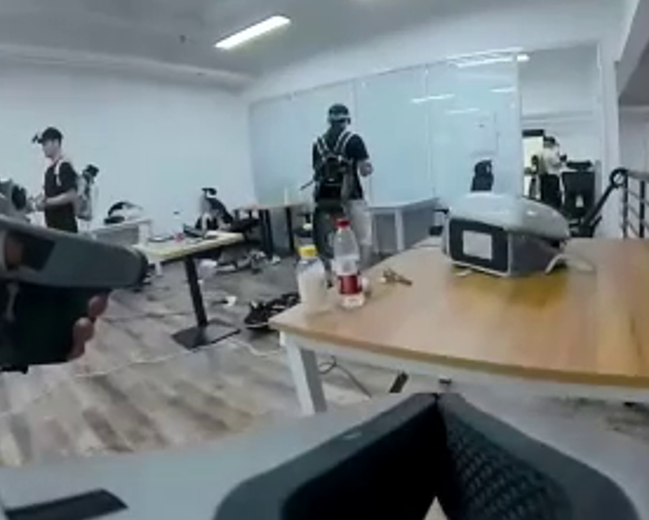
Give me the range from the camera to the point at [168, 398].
2.08 m.
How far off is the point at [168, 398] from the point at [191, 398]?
0.16 m.
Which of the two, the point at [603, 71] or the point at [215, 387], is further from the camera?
The point at [603, 71].
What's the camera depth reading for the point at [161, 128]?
5.40 m.
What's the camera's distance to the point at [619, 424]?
1.09 m.
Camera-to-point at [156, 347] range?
2.83 m.
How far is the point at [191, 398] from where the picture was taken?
2.05 m.
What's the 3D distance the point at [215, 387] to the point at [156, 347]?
0.94 m.
